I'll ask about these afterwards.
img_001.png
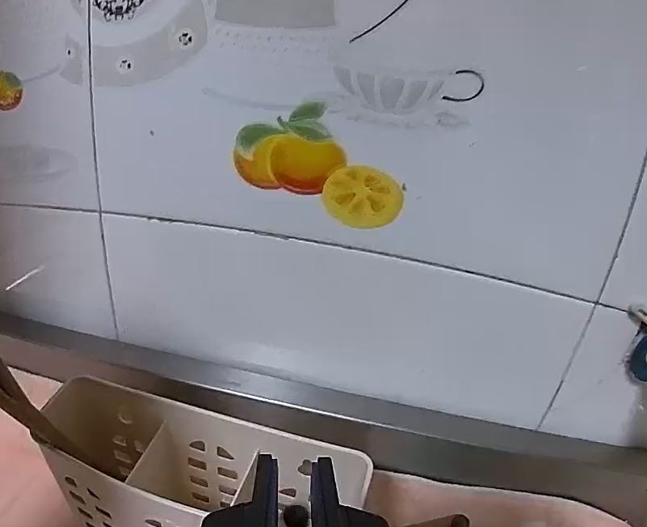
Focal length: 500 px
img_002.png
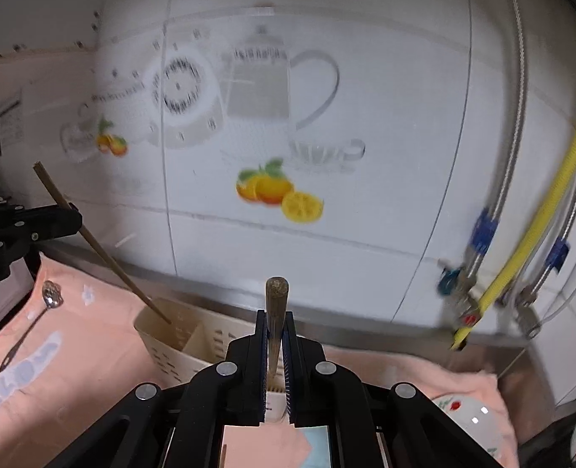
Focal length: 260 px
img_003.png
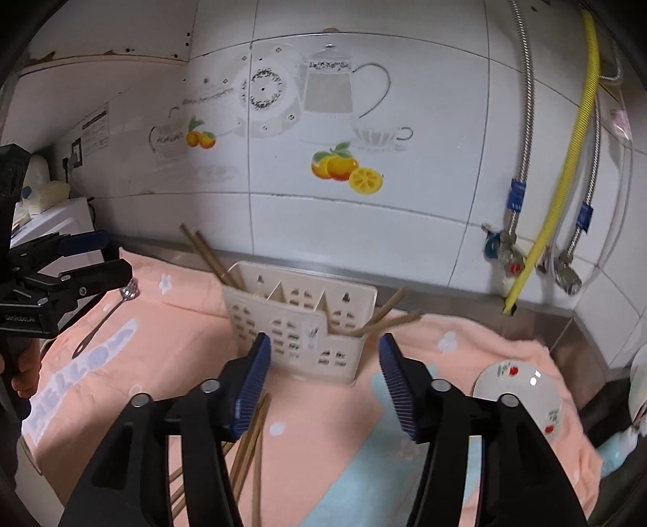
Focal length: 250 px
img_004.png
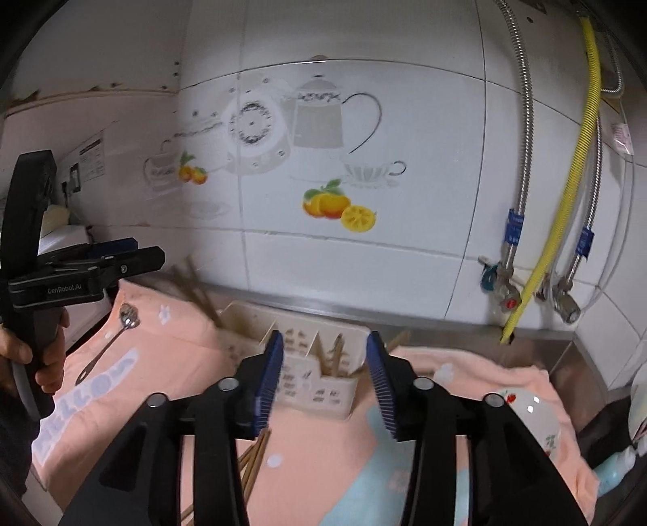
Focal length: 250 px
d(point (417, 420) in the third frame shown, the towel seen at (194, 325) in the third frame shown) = 44.0 cm
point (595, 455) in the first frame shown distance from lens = 30.6 cm
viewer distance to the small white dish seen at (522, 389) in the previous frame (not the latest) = 28.4 cm
